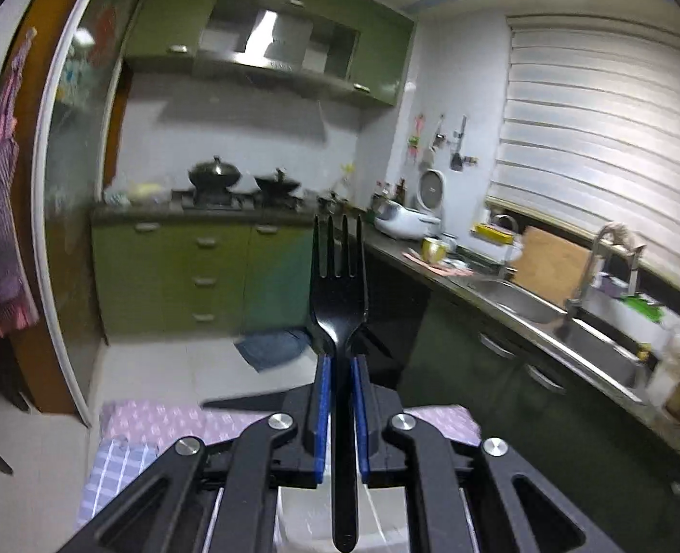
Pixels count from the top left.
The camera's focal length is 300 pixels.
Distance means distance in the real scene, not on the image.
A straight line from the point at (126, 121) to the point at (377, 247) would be 1.73 m long.
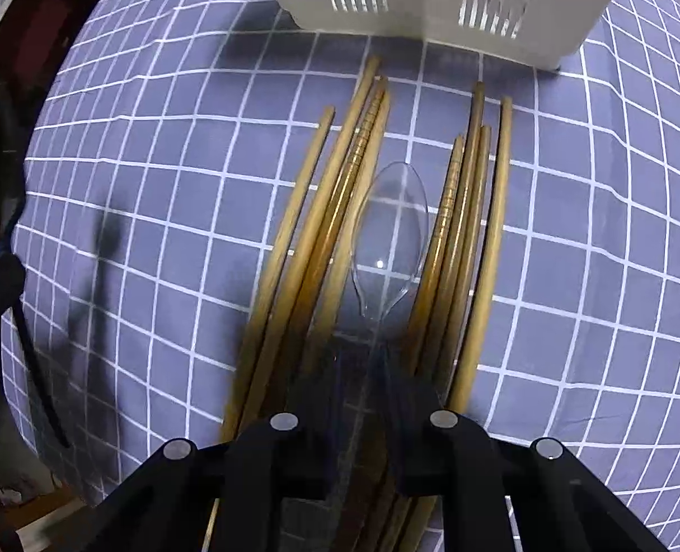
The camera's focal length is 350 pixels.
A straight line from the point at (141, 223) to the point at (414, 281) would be 0.14 m long.
